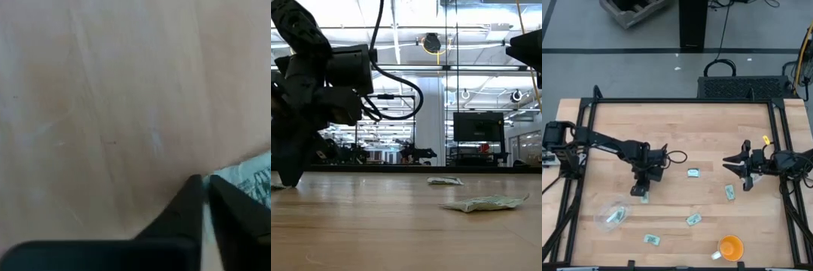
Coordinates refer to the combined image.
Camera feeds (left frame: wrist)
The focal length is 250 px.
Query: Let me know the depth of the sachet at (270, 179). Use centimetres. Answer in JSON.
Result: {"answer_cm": 10.0}
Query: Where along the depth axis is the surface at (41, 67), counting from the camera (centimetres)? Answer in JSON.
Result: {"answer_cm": 7.4}
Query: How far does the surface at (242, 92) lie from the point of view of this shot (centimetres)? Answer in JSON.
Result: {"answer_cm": 9.1}
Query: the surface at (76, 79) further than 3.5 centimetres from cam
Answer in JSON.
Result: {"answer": true}
